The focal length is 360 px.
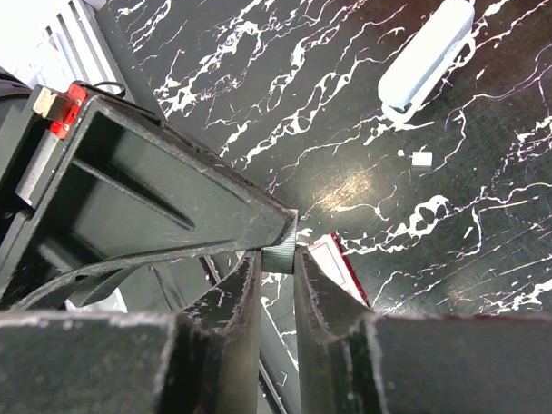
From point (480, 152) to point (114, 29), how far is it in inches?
20.56

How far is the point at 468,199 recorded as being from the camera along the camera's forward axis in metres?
0.299

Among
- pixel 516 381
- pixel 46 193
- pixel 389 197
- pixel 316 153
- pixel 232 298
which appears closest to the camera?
pixel 516 381

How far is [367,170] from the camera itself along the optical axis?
33.9 cm

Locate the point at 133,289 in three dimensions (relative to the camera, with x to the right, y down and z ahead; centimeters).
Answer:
(-17.4, 10.0, 43.5)

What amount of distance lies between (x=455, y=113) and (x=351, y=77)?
0.350 feet

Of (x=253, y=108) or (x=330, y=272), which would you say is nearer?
(x=330, y=272)

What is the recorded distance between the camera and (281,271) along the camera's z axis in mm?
138

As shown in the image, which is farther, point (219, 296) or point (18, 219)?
point (18, 219)

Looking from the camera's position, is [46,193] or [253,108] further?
[253,108]

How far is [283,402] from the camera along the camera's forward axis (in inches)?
13.82

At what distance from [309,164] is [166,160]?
0.799 feet

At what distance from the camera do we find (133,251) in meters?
0.141

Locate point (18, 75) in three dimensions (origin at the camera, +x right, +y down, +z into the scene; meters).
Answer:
(-0.437, -0.223, 0.608)

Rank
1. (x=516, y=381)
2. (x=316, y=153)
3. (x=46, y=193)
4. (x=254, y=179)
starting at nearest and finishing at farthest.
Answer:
(x=516, y=381) < (x=46, y=193) < (x=316, y=153) < (x=254, y=179)

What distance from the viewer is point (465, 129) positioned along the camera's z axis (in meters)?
0.307

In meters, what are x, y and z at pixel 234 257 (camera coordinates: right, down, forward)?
(-0.046, 0.056, 0.397)

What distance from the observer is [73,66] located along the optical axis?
54.9 cm

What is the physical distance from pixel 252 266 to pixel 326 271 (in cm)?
22.5

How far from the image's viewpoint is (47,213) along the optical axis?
0.133 m

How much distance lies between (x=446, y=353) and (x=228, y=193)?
106 millimetres

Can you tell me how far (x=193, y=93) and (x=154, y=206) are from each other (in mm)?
345

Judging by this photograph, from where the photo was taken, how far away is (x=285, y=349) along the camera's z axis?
0.351m
